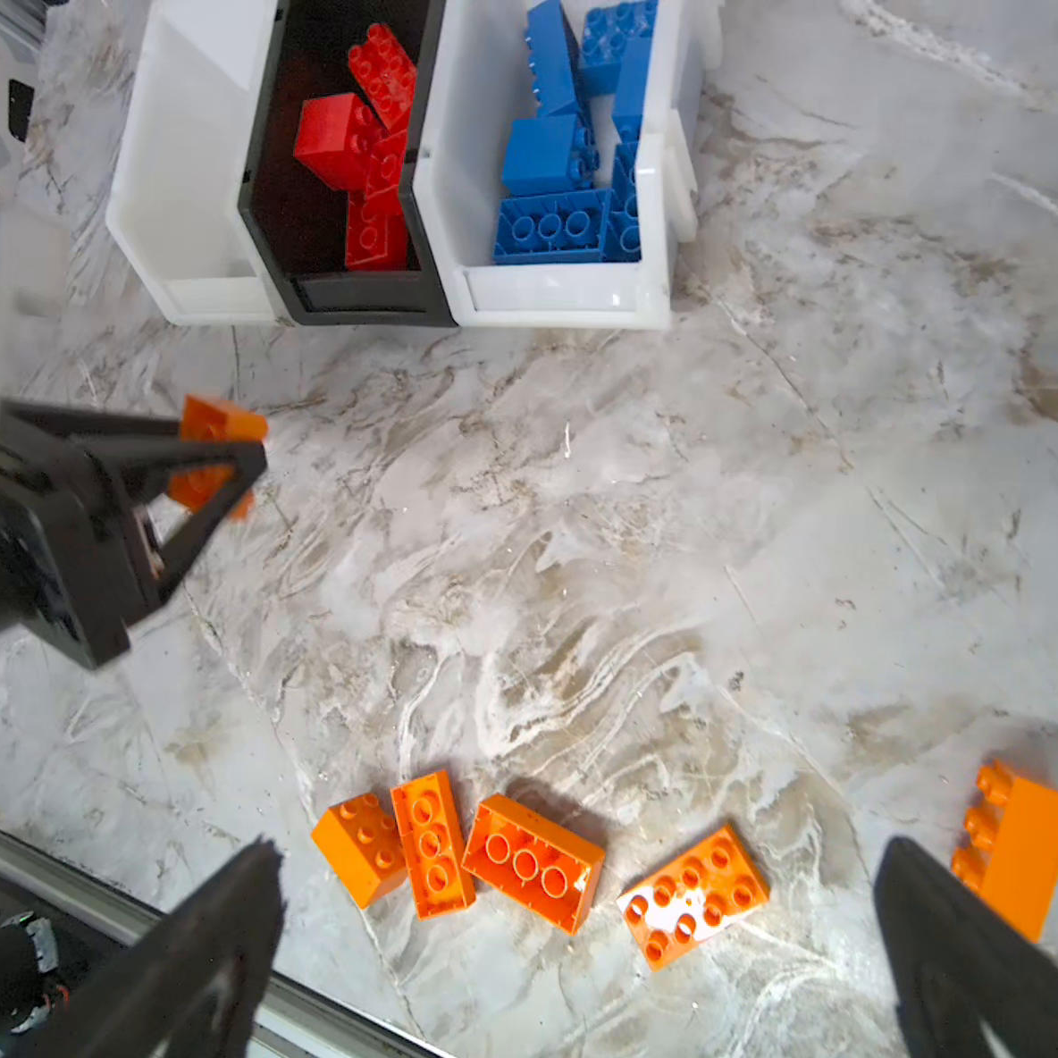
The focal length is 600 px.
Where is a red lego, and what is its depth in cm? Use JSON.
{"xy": [338, 124], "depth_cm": 33.8}
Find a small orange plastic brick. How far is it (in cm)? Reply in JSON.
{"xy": [529, 858], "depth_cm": 29.2}
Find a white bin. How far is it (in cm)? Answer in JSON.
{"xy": [481, 79], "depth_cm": 30.4}
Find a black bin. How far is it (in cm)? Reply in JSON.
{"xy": [290, 210], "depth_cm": 35.2}
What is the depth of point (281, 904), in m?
0.096
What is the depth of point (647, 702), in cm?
29.4
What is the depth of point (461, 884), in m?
0.306
